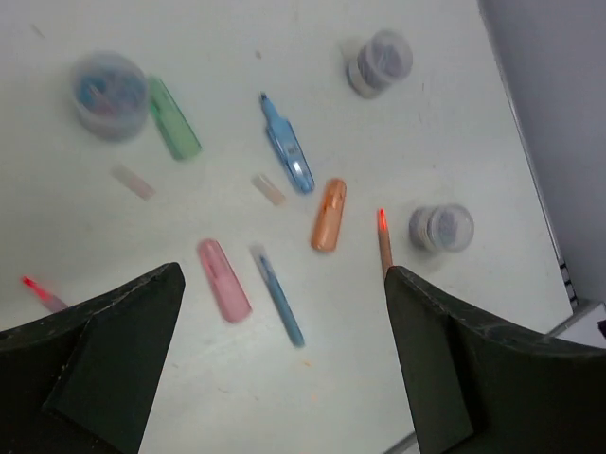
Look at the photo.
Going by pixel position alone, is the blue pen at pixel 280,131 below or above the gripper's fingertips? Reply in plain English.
The blue pen at pixel 280,131 appears above the gripper's fingertips in the photo.

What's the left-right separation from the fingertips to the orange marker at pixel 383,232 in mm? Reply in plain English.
From here, 110 millimeters right.

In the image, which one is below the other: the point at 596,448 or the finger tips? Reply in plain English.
In the image, the point at 596,448 is below the finger tips.

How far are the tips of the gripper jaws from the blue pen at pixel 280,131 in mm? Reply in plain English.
I'd put it at 279 millimeters.

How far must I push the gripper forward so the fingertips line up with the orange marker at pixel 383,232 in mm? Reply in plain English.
203 millimeters along the approach axis.

